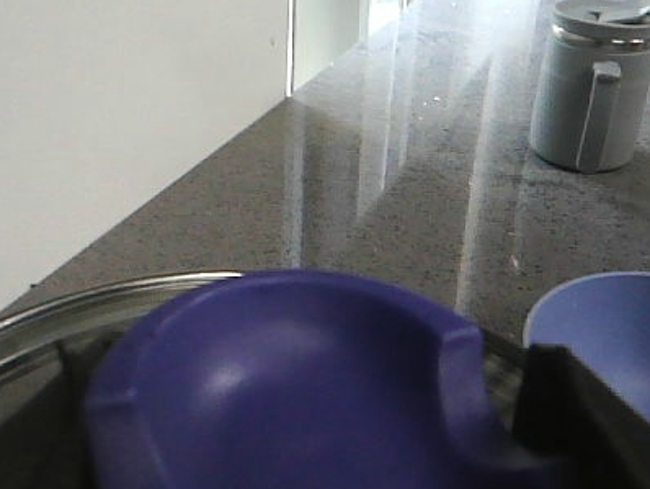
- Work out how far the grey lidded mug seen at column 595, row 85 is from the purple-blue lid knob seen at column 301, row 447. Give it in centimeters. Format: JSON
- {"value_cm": 56.0}
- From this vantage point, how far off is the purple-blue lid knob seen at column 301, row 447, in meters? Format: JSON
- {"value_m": 0.096}
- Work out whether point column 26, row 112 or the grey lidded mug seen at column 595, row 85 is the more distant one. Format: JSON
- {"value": "grey lidded mug seen at column 595, row 85"}
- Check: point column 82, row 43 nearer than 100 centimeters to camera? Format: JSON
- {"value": true}
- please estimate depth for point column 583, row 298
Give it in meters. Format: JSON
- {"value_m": 0.402}
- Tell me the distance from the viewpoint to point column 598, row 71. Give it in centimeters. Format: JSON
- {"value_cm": 59.2}
